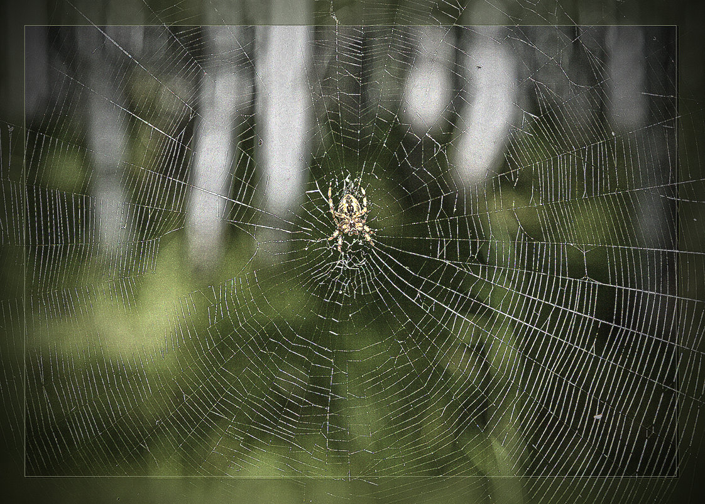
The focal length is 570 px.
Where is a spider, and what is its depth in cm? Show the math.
Location: (350, 216)
Opposite edges: (331, 184), (354, 235)
Size in the image = √((354 - 331)² + (235 - 184)²) = 56 px
Actual size ≈ 1.9 cm
Depth = focal length · actual size / size in the image = 570 · 1.9 / 56 = 19.3 cm
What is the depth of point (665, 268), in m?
0.19
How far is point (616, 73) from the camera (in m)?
0.19
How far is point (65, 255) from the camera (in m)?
0.20
